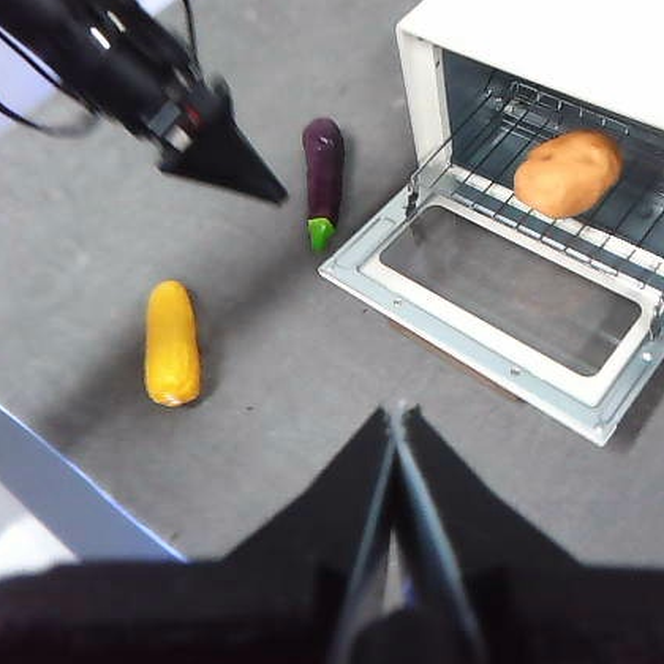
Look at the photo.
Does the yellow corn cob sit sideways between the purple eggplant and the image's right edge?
no
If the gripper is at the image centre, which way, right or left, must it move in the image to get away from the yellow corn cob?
right
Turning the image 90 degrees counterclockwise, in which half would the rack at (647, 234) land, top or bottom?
top
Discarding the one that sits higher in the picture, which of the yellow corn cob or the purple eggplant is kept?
the yellow corn cob
